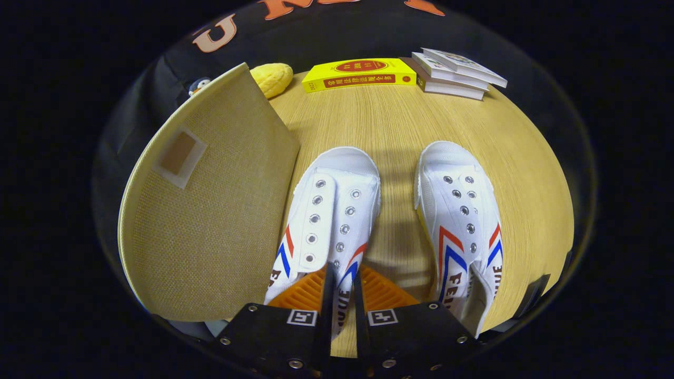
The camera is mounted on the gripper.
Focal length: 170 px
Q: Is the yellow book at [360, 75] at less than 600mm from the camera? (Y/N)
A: Y
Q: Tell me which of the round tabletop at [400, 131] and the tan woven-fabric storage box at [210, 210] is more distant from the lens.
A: round tabletop
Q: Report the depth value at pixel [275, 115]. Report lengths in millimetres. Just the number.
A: 179
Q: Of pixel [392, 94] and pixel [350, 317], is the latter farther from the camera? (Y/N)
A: N
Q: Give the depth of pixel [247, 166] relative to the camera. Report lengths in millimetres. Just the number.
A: 140
